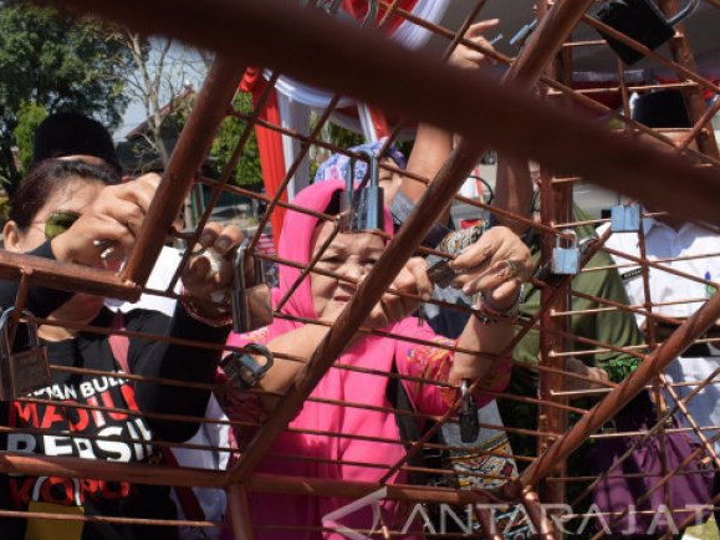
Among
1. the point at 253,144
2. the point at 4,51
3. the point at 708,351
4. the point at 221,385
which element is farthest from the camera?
the point at 4,51

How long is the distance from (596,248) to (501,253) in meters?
0.15

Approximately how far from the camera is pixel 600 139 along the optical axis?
0.34 meters

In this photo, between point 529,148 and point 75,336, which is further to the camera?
point 75,336

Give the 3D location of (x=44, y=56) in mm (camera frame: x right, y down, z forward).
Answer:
(-6463, -4363, 19777)

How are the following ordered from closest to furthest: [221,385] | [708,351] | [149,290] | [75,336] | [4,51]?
1. [149,290]
2. [221,385]
3. [75,336]
4. [708,351]
5. [4,51]

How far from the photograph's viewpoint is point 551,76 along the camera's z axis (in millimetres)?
1573

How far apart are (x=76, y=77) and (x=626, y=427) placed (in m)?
18.3

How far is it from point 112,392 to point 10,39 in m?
15.6

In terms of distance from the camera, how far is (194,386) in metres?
1.32

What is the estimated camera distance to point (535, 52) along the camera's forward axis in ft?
3.44

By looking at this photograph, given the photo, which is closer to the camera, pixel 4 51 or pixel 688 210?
pixel 688 210

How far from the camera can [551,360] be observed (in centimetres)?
166

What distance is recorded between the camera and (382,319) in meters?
1.38

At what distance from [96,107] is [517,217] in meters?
21.6

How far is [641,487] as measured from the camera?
8.29ft

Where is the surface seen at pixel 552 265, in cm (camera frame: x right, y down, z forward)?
(28, -1, 141)

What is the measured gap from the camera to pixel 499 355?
1.51 meters

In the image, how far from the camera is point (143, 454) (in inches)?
63.6

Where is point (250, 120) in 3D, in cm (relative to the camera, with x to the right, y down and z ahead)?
(-12, -16, 105)

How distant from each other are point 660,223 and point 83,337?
1.98m

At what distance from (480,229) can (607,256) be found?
128 cm
